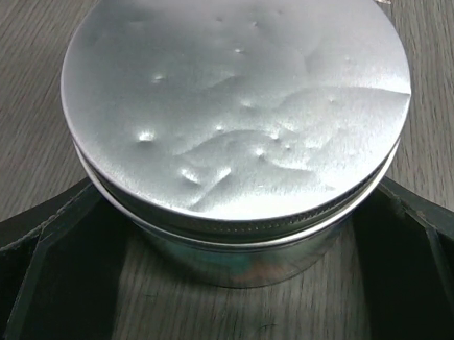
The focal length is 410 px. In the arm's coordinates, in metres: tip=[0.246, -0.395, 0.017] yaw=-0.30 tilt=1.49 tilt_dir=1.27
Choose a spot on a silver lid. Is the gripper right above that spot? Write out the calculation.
Silver lid: pixel (236, 90)
Spot straight below the gripper: (243, 173)
Gap right in the picture ~ 0.002 m
Gap up in the picture ~ -0.013 m (measured in the arm's xy plane; from this camera angle, the point appears above the landing spot)
Picture right, in the arm's axes = (cos(yaw), sin(yaw)) = (cos(-0.30), sin(-0.30)) = (0.955, -0.296)
Picture up, in the arm's axes = (-sin(yaw), cos(yaw)) = (0.296, 0.955)
Move = gap right * picture right + gap up * picture up = 0.002 * (0.955, -0.296) + (-0.013) * (0.296, 0.955) = (-0.002, -0.013) m
New position = tip + move = (0.246, -0.395) + (-0.002, -0.013) = (0.244, -0.408) m
Length of the move = sqrt((-0.002)**2 + (-0.013)**2) = 0.013 m
Lined up (within 0.02 m)? 0.013 < 0.02, so yes
